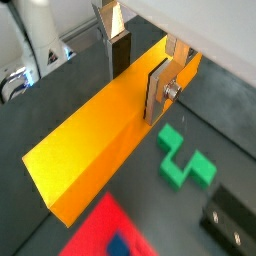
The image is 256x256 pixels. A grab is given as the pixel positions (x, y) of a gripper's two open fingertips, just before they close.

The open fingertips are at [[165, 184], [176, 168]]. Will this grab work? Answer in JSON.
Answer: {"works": true}

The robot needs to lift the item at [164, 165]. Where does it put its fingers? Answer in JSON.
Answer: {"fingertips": [[179, 165], [198, 189]]}

